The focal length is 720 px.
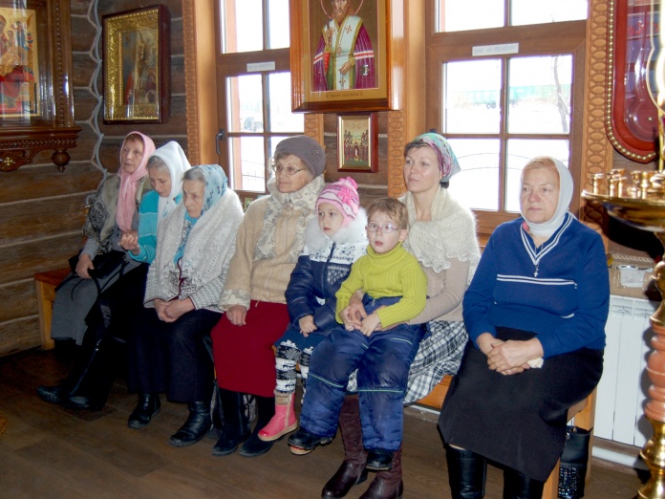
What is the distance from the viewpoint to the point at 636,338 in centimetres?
275

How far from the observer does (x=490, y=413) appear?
7.62 ft

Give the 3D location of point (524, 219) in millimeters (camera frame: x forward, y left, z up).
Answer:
(2603, -694, 109)

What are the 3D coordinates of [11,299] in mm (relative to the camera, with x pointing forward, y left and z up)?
(4471, 1997, -313)

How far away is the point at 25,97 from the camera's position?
170 inches

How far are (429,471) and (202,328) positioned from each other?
1.18 m

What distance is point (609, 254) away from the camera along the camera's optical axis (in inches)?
116

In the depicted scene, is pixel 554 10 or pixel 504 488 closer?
pixel 504 488

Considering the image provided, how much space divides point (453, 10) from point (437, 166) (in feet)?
3.19

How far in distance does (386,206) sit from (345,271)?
41 centimetres

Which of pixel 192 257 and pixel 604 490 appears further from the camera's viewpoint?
pixel 192 257

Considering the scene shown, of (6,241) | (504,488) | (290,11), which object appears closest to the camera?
(504,488)

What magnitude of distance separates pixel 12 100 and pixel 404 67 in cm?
240

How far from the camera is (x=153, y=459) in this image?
303 centimetres

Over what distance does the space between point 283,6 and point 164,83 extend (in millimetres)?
893

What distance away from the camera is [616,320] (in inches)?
109

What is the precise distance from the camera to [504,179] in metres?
3.33

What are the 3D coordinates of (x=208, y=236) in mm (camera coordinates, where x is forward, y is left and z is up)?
(3418, 589, 61)

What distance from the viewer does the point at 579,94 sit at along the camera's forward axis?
3058 mm

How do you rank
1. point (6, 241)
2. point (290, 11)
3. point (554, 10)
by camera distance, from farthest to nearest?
point (6, 241) → point (290, 11) → point (554, 10)

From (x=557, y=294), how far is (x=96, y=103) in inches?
136

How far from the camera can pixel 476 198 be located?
347 centimetres

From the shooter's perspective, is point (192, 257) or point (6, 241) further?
point (6, 241)
